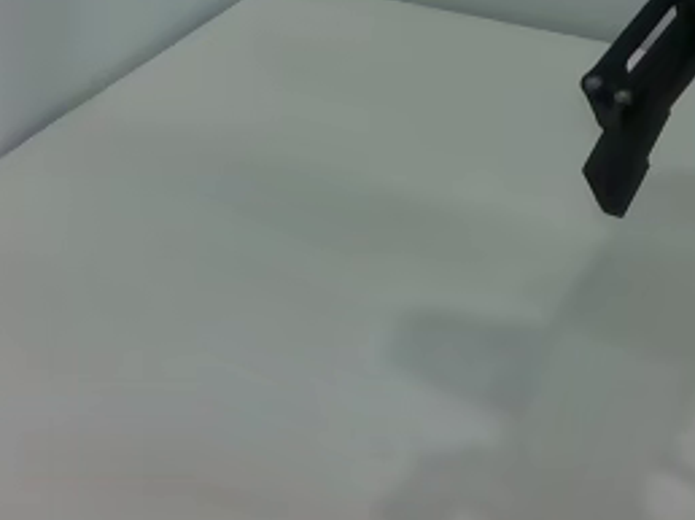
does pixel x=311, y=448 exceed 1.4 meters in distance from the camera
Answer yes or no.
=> no
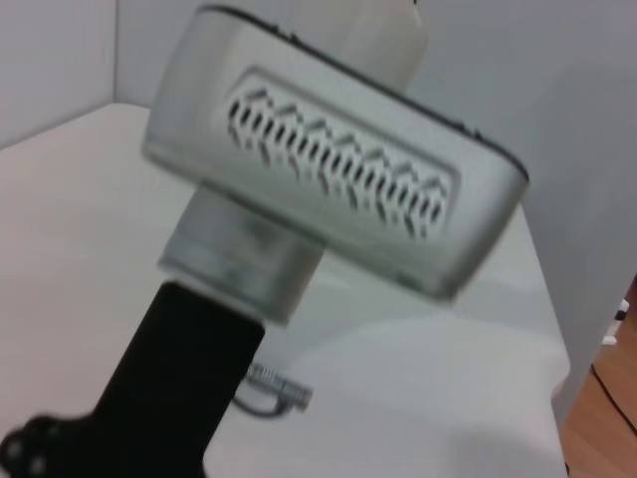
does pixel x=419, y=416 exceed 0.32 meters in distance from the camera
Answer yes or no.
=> yes
